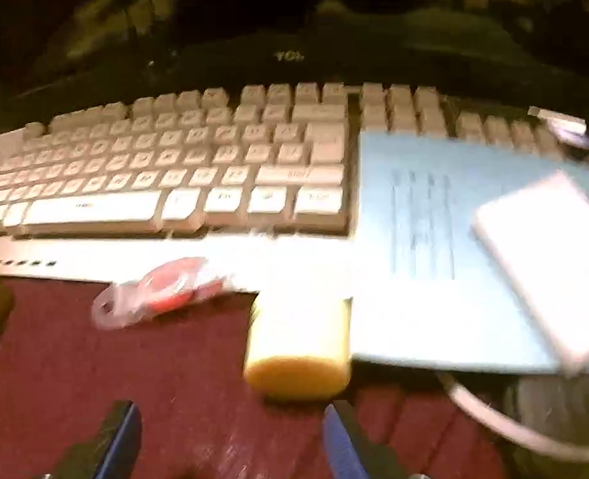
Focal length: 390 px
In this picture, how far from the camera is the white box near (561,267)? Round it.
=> approx. 0.14 meters
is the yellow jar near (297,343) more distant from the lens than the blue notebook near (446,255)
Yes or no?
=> no
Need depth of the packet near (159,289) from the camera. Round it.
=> approx. 0.18 meters
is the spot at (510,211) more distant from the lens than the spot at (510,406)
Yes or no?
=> yes
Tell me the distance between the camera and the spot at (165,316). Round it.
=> approx. 0.18 meters
